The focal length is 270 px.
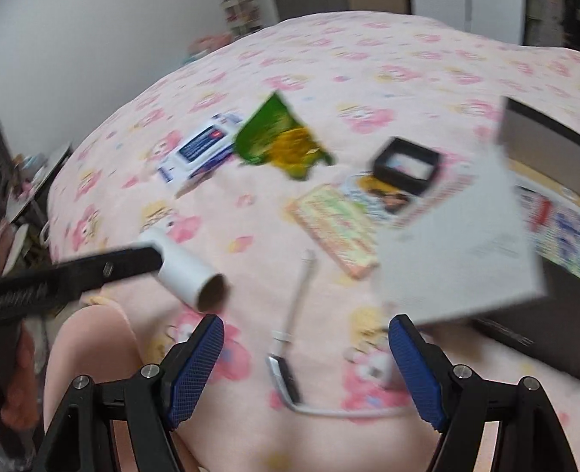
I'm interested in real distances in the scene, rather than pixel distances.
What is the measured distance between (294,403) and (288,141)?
0.916ft

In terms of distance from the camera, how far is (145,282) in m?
0.246

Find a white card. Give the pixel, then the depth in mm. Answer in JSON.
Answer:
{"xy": [460, 253], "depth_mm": 135}

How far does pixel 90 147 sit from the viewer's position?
55.5 centimetres

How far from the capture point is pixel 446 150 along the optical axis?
0.288 m

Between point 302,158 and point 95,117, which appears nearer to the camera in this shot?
point 302,158

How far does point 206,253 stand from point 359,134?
0.812 ft

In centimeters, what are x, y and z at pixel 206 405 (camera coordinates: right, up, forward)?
(-7.0, -13.5, 17.5)

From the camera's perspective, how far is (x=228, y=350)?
0.667 feet

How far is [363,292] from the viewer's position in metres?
0.214

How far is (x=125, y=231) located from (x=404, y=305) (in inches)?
12.69

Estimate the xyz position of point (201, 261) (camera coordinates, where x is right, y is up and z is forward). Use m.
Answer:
(-0.079, -0.022, 0.227)

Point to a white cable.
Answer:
(280,343)

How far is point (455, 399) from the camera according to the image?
0.056 metres

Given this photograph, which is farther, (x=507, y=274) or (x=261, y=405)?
(x=261, y=405)

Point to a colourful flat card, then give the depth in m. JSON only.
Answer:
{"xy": [335, 223], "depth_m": 0.256}

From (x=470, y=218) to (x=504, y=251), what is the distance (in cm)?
3.4

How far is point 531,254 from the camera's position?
0.284 feet

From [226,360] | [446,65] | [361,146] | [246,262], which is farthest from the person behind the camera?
[446,65]

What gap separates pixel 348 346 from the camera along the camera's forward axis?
0.626 ft
